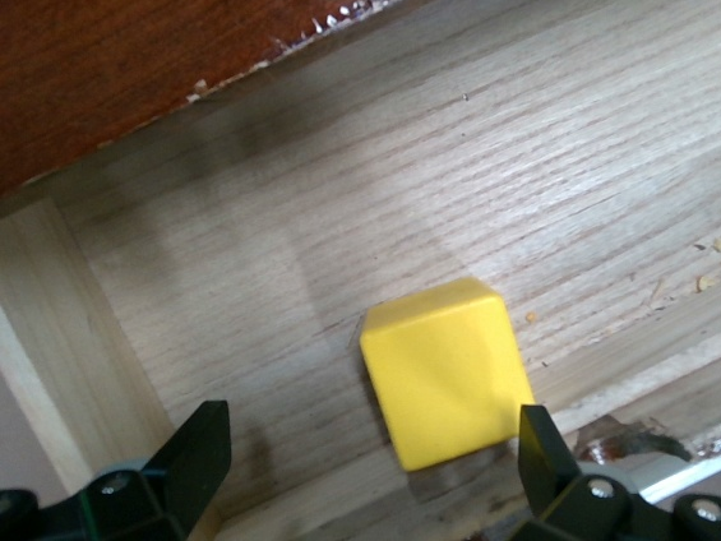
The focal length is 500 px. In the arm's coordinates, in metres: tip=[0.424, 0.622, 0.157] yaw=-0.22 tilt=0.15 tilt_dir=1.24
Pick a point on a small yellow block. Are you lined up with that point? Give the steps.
Small yellow block: at (440, 352)
Spot straight below the gripper: (379, 416)
Gap right in the image ≈ 0.020 m
Gap up in the image ≈ 0.022 m
Image right, in the arm's axes = (cos(yaw), sin(yaw)) = (cos(-0.22), sin(-0.22)) = (0.976, -0.218)
Image up, in the arm's axes = (-sin(yaw), cos(yaw)) = (0.218, 0.976)
Move = gap right × image right + gap up × image up = 0.020 × (0.976, -0.218) + 0.022 × (0.218, 0.976) = (0.024, 0.017) m
New position = tip + move = (0.424, 0.622) + (0.024, 0.017) = (0.448, 0.639) m
Distance to move = √(0.024² + 0.017²) = 0.029 m
Lined up (within 0.02 m)? 0.029 ≥ 0.02, so no
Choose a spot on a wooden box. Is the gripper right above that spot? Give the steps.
Wooden box: at (568, 125)
Spot straight below the gripper: (379, 416)
Gap right in the image ≈ 0.079 m
Gap up in the image ≈ 0.107 m
Image right, in the arm's axes = (cos(yaw), sin(yaw)) = (cos(-0.22), sin(-0.22)) = (0.976, -0.218)
Image up, in the arm's axes = (-sin(yaw), cos(yaw)) = (0.218, 0.976)
Move = gap right × image right + gap up × image up = 0.079 × (0.976, -0.218) + 0.107 × (0.218, 0.976) = (0.100, 0.087) m
New position = tip + move = (0.424, 0.622) + (0.100, 0.087) = (0.524, 0.709) m
Distance to move = √(0.100² + 0.087²) = 0.133 m
Lined up (within 0.02 m)? 0.133 ≥ 0.02, so no
